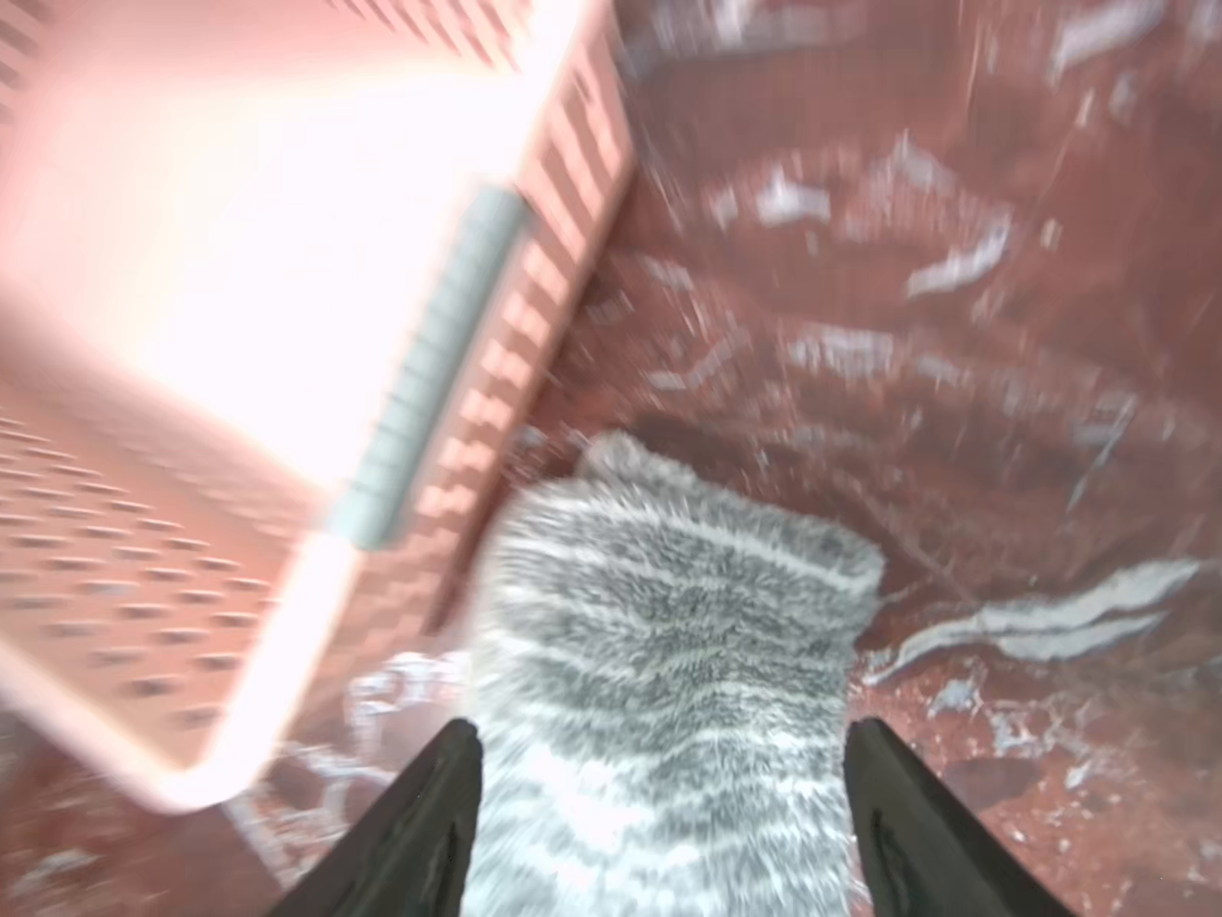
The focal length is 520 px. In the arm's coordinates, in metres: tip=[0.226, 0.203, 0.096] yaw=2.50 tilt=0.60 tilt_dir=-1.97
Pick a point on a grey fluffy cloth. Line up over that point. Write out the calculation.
Grey fluffy cloth: at (716, 730)
Spot straight below the gripper: (696, 660)
Gap right in the image ≈ 0.007 m
Gap up in the image ≈ -0.019 m
Image right, in the arm's axes = (cos(yaw), sin(yaw)) = (cos(2.50), sin(2.50)) = (-0.801, 0.598)
Image up, in the arm's axes = (-sin(yaw), cos(yaw)) = (-0.598, -0.801)
Move = gap right · image right + gap up · image up = 0.007 · (-0.801, 0.598) + (-0.019) · (-0.598, -0.801) = (0.006, 0.019) m
Goal = tip + move = (0.226, 0.203) + (0.006, 0.019) = (0.232, 0.222) m
Length of the move = √(0.006² + 0.019²) = 0.01992 m
Lined up already (within 0.02 m)? 0.01992 < 0.02, so yes
